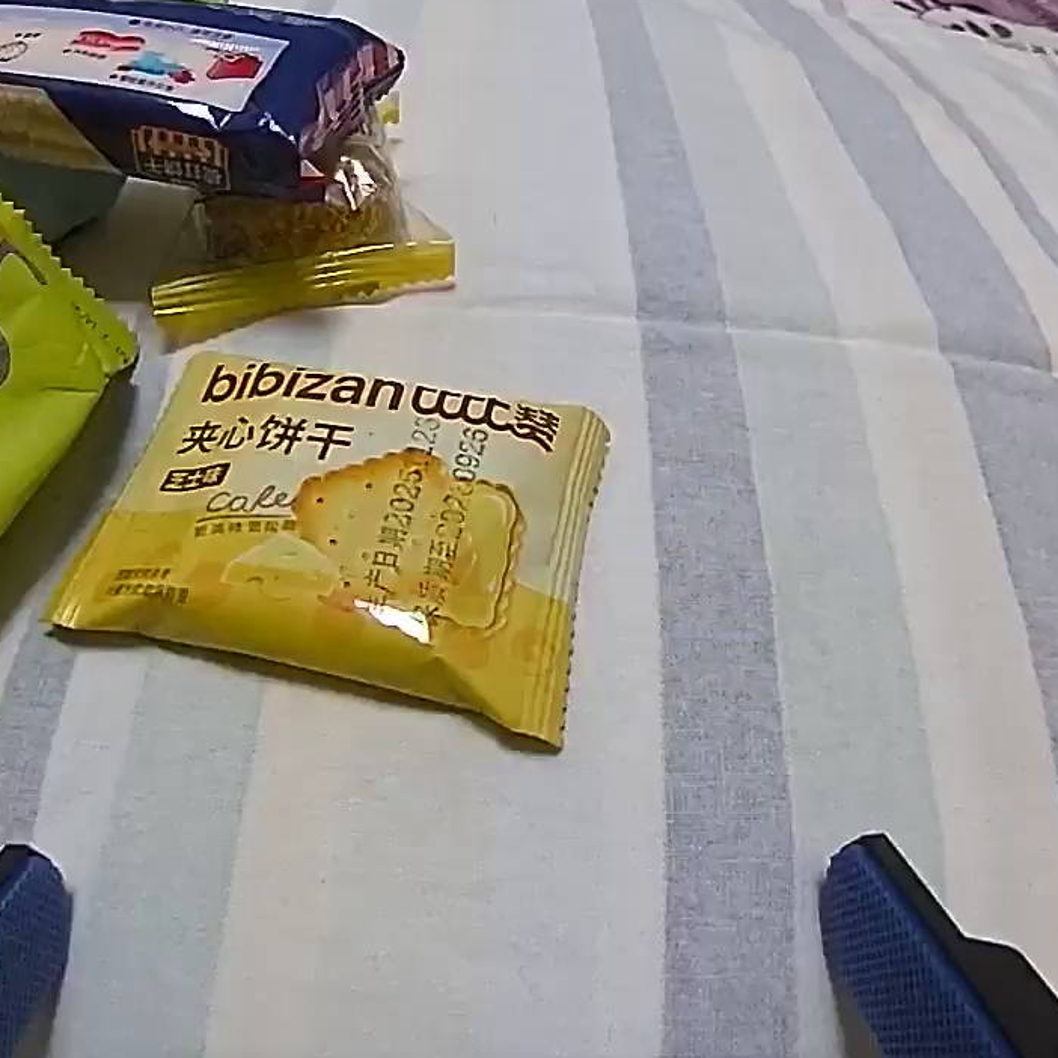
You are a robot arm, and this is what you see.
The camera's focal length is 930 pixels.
**Question:** If you read the image row by row starting at the top edge, which of the yellow biscuit packet at (335, 522) or the blue biscuit pack comes up first?
**Answer:** the blue biscuit pack

**Question:** Seen through the front of a slide of this image, which side holds the yellow biscuit packet at (335, 522), left or right?
**Answer:** left

